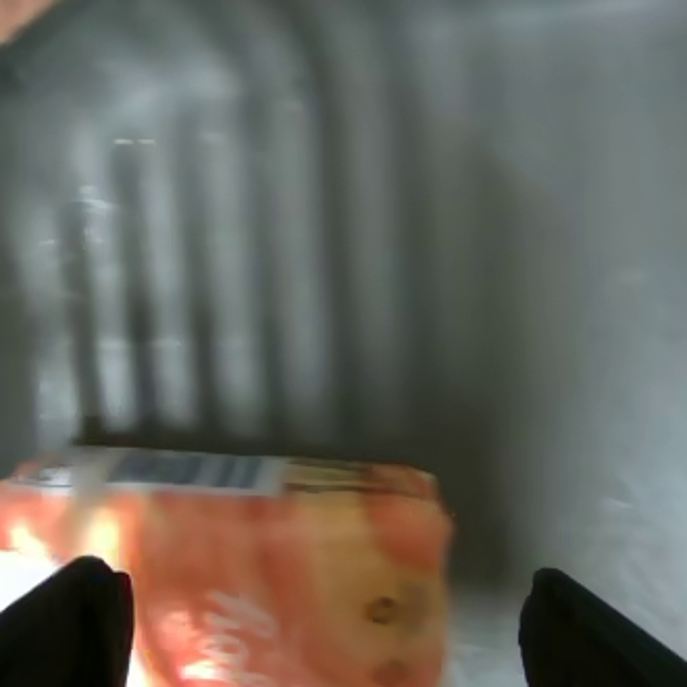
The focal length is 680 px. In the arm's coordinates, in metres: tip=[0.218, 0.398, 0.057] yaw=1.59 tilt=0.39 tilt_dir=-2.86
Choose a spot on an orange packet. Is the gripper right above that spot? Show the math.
Orange packet: at (257, 588)
Spot straight below the gripper: (319, 583)
Offset right in the picture ~ -0.009 m
Offset up in the picture ~ -0.001 m
Picture right, in the arm's axes = (cos(yaw), sin(yaw)) = (cos(1.59), sin(1.59)) = (-0.019, 1.000)
Picture up, in the arm's axes = (-sin(yaw), cos(yaw)) = (-1.000, -0.019)
Move = offset right * picture right + offset up * picture up = -0.009 * (-0.019, 1.000) + (-0.001) * (-1.000, -0.019) = (0.001, -0.009) m
Goal = tip + move = (0.218, 0.398) + (0.001, -0.009) = (0.219, 0.389) m
Distance to move = sqrt(0.001**2 + (-0.009)**2) = 0.009 m
Lined up (within 0.02 m)? 0.009 < 0.02, so yes
